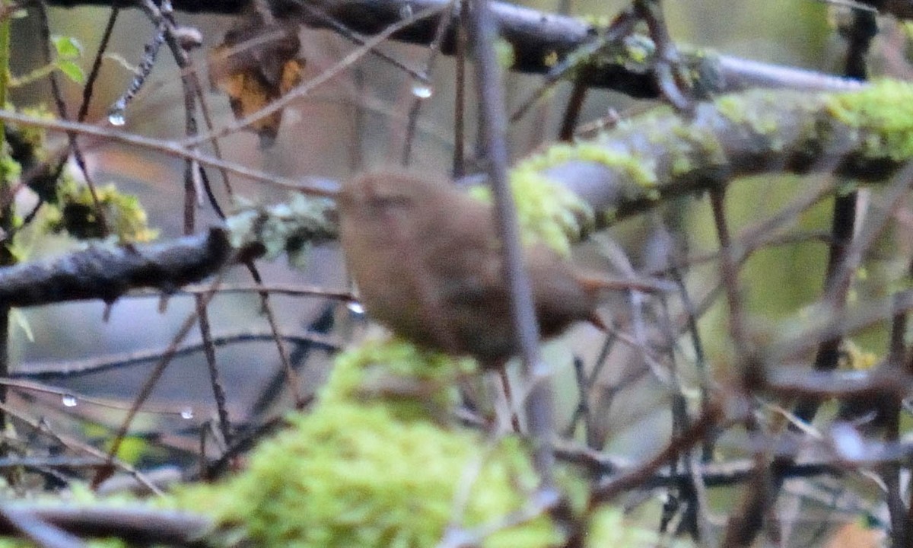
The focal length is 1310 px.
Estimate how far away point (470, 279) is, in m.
0.393
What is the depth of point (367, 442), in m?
0.354
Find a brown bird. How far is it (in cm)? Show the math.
Location: (452, 266)
Opposite edges: (339, 218), (599, 324)
Size in the image = √((599 − 339)² + (324 − 218)²) = 281 px
Actual size ≈ 8.5 cm
Distance from the camera = focal length × actual size ÷ size in the image = 1310 × 8.5 ÷ 281 = 39.6 cm
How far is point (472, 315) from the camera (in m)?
0.395
